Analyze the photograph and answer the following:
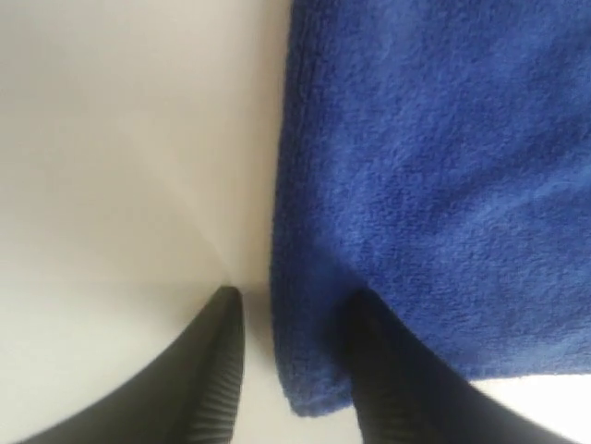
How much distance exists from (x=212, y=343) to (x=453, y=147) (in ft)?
0.23

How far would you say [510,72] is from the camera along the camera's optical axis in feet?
0.34

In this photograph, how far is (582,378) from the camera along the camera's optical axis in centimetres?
15.0

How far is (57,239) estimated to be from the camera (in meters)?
0.11

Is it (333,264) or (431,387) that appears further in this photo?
(333,264)

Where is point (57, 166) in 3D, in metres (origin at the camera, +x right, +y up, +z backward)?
(-0.054, 0.008, -0.104)

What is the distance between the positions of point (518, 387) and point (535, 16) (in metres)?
0.11

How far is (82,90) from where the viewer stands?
0.10 m

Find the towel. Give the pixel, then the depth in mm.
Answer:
(443, 166), 108 mm

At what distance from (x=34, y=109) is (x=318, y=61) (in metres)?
0.06

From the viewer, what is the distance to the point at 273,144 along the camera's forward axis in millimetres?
111

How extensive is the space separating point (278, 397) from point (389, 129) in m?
0.08

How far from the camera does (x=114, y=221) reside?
10.9 centimetres

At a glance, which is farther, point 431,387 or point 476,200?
point 476,200

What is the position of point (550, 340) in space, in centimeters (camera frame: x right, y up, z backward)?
(7.0, -3.8, -12.6)

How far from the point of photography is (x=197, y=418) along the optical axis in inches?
2.57

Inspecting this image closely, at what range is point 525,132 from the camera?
0.356ft
